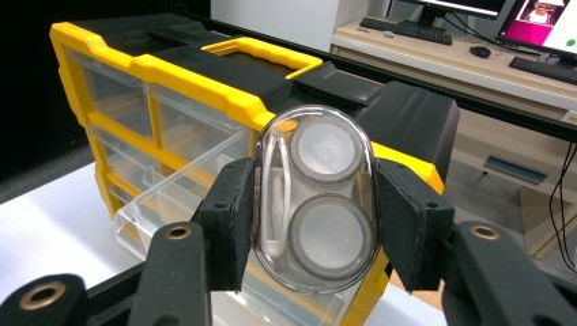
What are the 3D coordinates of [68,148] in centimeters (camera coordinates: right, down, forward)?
(-110.7, -7.1, 148.2)

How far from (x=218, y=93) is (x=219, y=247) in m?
0.17

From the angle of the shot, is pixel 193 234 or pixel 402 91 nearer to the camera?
pixel 193 234

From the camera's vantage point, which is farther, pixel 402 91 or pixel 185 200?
pixel 402 91

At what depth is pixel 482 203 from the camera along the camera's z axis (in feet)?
5.41

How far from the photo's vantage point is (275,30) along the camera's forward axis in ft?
4.57

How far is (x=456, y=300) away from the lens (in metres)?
0.07

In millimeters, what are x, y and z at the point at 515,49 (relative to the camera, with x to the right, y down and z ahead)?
(1073, -536, 1387)

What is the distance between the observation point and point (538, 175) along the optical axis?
1.21 meters

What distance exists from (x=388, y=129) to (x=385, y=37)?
129.7cm

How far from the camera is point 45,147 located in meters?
1.38

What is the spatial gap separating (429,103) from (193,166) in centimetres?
20.0

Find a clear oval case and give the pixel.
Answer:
(313,197)

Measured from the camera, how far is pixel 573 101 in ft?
3.33

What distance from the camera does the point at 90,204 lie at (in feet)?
1.69

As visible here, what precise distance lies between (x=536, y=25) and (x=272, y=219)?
164.9 cm

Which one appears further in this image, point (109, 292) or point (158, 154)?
point (158, 154)

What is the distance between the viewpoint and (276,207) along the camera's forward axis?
0.10 meters
